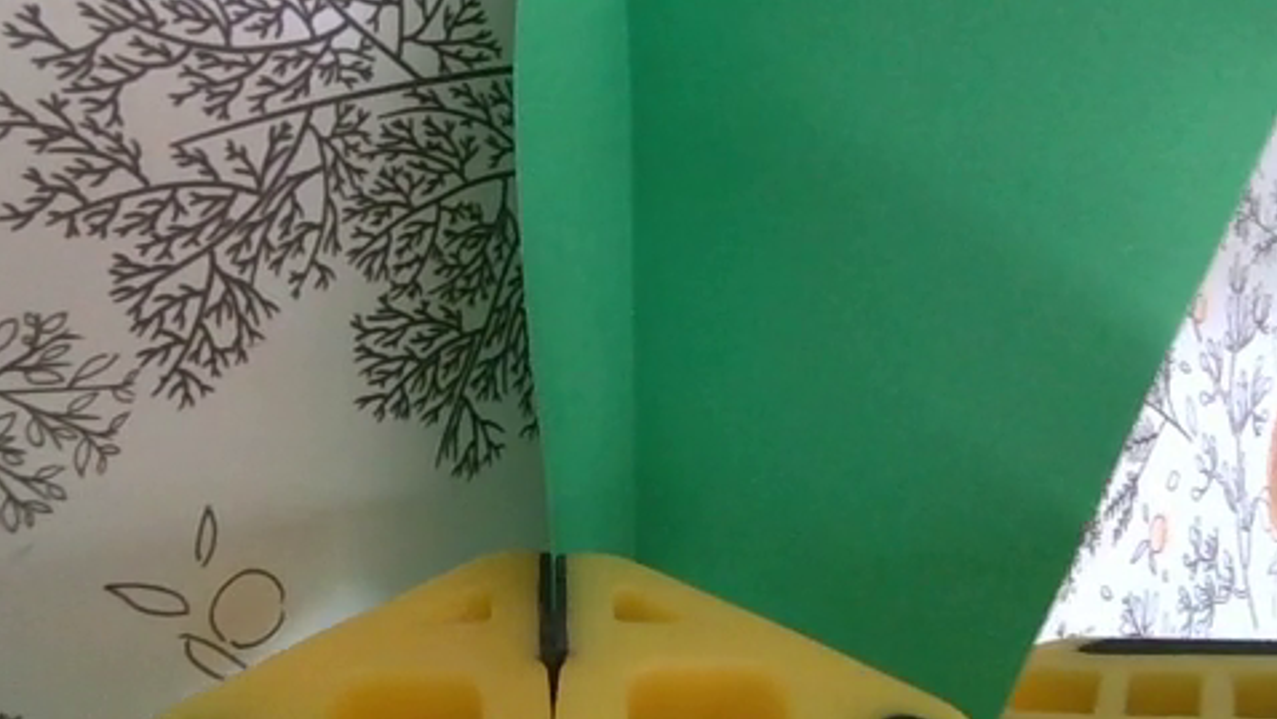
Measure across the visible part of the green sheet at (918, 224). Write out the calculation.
True span: about 6.4 cm
Opposite edges: (519, 115), (1186, 298)
Span in the image = sqrt((1186 - 519)^2 + (298 - 115)^2) = 692 px
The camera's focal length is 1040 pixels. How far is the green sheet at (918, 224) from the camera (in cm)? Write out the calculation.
Depth = focal length * true span / span in the image = 1040 * 6.4 / 692 = 9.6 cm
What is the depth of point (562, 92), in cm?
10.3
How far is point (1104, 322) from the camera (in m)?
0.097
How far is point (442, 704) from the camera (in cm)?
7.0
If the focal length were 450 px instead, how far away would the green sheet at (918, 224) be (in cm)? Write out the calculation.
Depth = focal length * true span / span in the image = 450 * 6.4 / 692 = 4.2 cm
